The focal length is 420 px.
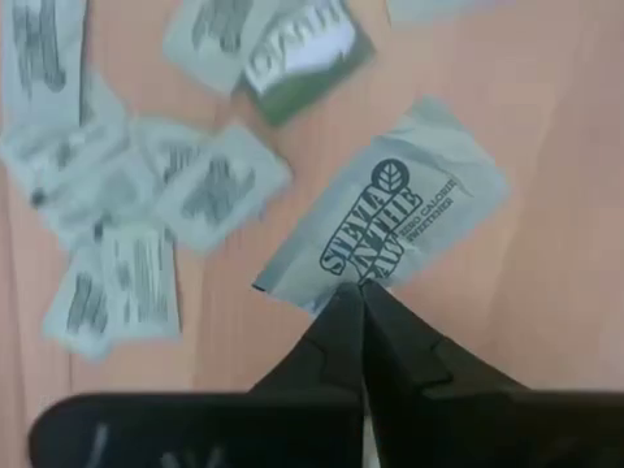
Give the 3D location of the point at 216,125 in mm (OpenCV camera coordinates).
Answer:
(-41, -47, 183)

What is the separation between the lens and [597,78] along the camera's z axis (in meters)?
0.174

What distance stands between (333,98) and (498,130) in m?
0.071

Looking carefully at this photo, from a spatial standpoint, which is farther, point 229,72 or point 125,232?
point 125,232

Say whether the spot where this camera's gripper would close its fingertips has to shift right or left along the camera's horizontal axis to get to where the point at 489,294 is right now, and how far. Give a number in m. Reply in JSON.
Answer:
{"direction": "right", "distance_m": 0.077}

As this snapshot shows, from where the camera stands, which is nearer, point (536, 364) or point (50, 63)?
point (50, 63)

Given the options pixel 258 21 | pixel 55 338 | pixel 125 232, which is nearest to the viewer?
pixel 258 21

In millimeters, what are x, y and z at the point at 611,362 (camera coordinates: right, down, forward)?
(154, 66, 219)

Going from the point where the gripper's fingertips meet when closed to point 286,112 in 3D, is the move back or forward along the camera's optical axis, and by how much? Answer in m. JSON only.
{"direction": "forward", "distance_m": 0.071}

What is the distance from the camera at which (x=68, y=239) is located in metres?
0.201

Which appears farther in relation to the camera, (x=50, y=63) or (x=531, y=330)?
(x=531, y=330)

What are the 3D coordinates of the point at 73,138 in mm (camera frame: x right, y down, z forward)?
(-105, -42, 185)

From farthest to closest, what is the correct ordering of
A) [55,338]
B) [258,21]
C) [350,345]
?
[55,338] → [258,21] → [350,345]

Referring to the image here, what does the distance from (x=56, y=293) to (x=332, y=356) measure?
19.4 cm

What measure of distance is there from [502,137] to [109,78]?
0.168 m

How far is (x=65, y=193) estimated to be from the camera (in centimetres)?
19.4

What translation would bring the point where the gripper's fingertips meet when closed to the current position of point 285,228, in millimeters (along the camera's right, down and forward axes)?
(-21, -21, 88)

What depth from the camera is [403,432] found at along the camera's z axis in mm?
68

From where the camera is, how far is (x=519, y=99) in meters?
0.177

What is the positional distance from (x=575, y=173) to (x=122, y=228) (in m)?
0.206

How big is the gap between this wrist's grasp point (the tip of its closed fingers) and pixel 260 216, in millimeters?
96

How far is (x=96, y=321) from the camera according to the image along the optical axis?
0.708ft

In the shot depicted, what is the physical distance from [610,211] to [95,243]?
9.38 inches

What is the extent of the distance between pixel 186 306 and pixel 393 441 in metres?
0.159

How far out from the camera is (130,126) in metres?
0.184

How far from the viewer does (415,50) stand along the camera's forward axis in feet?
0.564

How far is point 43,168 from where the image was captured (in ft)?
0.623
